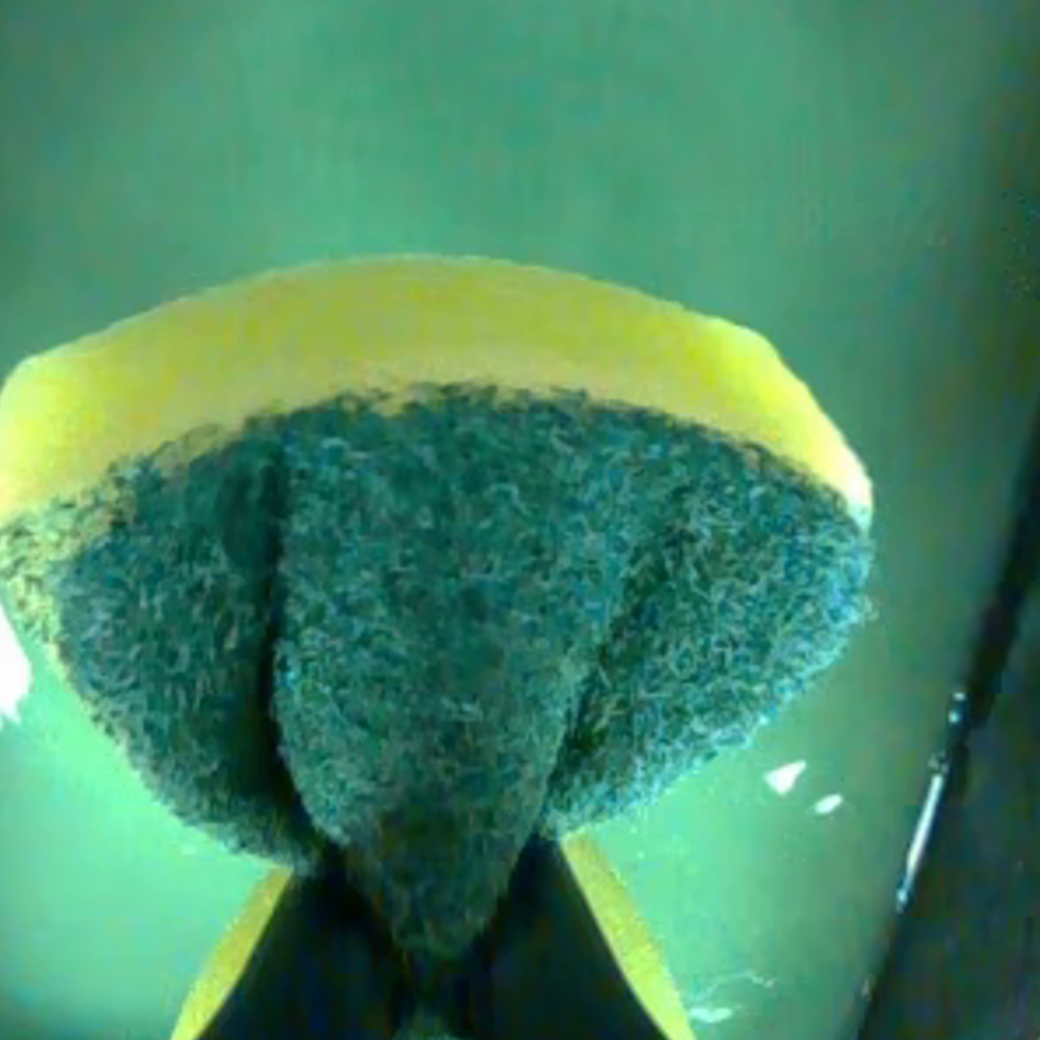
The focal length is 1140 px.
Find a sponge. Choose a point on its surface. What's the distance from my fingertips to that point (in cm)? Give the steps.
Where the fingertips would meet: pixel (432, 833), depth ~ 9.5 cm
Sponge: pixel (421, 512), depth ~ 6.4 cm
Ahead = object depth - fingertip depth = 6.4 - 9.5 = -3.1 cm
Right of the fingertips ~ 0.0 cm
Down from the fingertips ~ -2.9 cm
Straight-line distance = sqrt(ahead**2 + right**2 + down**2) = sqrt((-3.1)**2 + 0.0**2 + (-2.9)**2) = 4.2 cm
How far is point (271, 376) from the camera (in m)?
0.064
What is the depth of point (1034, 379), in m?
0.164
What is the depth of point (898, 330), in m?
0.163
